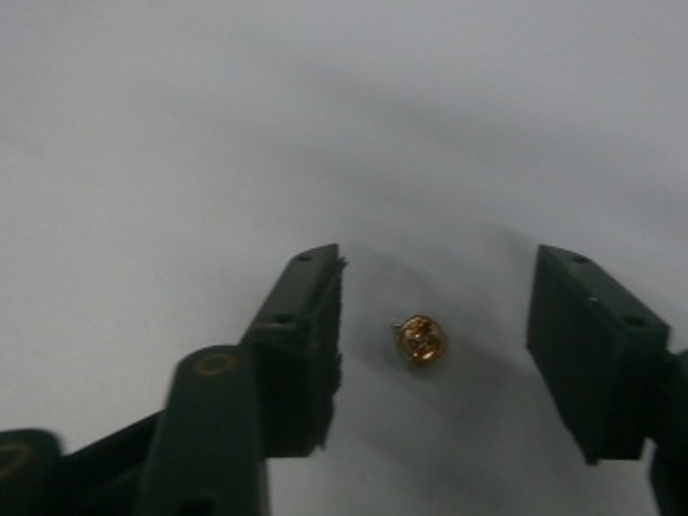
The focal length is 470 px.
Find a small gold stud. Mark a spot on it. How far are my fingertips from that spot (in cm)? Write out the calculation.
Where the fingertips would meet: at (426, 286), depth ≈ 11.2 cm
Small gold stud: at (419, 337), depth ≈ 11.7 cm
Ahead = object depth - fingertip depth = 11.7 - 11.2 = 0.5 cm
Right of the fingertips ≈ -0.1 cm
Down from the fingertips ≈ 1.3 cm
Distance = √(ahead² + right² + down²) = √(0.5² + (-0.1)² + 1.3²) = 1.4 cm
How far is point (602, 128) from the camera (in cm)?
13.3
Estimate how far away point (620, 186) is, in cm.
12.9
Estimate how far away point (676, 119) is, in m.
0.134
